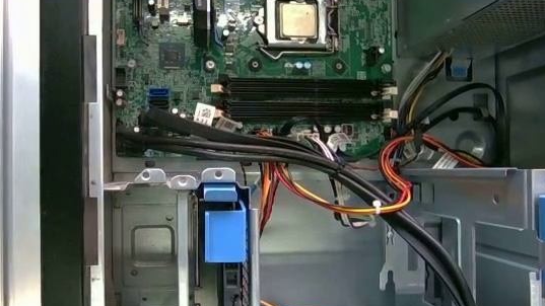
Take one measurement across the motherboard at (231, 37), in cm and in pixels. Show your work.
Actual size: about 24.3 cm
Opposite edges: (114, 37), (392, 37)
Size in pixels = 392 - 114 = 278 px
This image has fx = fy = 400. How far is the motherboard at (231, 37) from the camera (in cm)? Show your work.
Depth = focal length * actual size / size in pixels = 400 * 24.3 / 278 = 35.0 cm
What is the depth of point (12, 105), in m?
0.343
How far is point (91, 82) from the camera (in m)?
0.186
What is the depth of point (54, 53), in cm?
17.9
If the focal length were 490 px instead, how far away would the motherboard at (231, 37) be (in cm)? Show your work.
Depth = focal length * actual size / size in pixels = 490 * 24.3 / 278 = 42.8 cm
